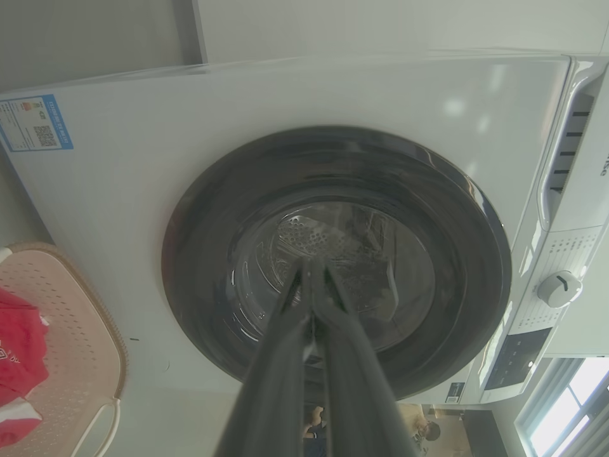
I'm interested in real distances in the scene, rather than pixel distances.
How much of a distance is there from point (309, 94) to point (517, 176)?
26.2cm

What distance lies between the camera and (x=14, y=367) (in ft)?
1.243

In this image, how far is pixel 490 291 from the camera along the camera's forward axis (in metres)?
0.379

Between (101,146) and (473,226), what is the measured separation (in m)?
0.470

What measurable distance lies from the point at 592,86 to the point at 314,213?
34.3 cm

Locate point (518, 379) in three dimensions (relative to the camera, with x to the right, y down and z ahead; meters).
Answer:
(0.405, 0.286, 0.549)

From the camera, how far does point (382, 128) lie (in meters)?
0.349

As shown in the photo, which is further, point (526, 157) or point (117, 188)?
point (117, 188)

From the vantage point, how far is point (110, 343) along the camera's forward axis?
0.474 meters

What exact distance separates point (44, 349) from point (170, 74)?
0.404 meters

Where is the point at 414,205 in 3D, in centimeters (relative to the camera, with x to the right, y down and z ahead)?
(13.4, -2.7, 37.4)

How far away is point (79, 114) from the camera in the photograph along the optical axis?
1.282 ft

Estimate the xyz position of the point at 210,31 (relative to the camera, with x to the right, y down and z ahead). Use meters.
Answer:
(-0.267, -0.564, 0.916)

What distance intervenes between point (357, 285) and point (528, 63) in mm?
351

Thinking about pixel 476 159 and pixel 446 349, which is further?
pixel 446 349

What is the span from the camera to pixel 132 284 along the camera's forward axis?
521mm

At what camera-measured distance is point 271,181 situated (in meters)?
0.375

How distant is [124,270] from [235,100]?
33.5cm

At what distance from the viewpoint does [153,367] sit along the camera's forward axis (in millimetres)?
635

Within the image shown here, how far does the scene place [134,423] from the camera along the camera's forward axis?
0.713 meters
